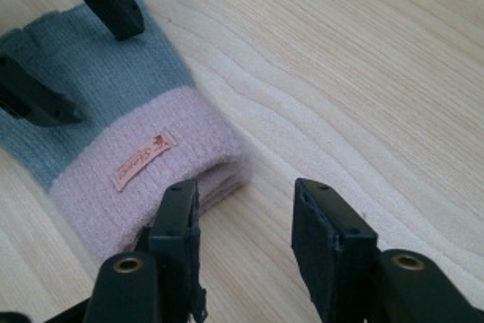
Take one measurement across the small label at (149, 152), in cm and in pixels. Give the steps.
Actual size ≈ 3.2 cm
Opposite edges: (114, 183), (170, 135)
Size in the image = √((170 - 114)² + (183 - 135)²) = 74 px
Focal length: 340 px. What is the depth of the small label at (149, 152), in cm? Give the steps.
Distance = focal length · actual size / size in the image = 340 · 3.2 / 74 = 14.7 cm
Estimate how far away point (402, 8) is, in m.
0.206
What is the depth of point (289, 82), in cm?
19.6
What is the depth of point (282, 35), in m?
0.206
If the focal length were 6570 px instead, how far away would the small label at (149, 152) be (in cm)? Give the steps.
Distance = focal length · actual size / size in the image = 6570 · 3.2 / 74 = 284.1 cm
